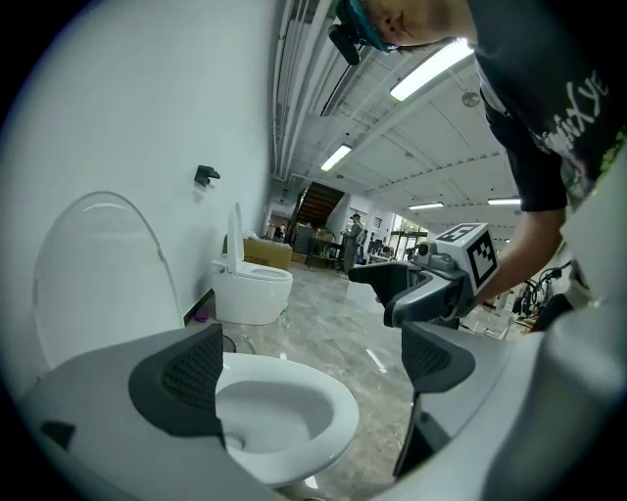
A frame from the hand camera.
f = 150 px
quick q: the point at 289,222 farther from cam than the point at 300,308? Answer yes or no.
Yes.
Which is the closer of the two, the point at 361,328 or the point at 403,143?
The point at 361,328.
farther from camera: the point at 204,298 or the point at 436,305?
The point at 204,298.
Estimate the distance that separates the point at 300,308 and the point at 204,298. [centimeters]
104 cm.
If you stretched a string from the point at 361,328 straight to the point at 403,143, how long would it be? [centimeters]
319 cm.
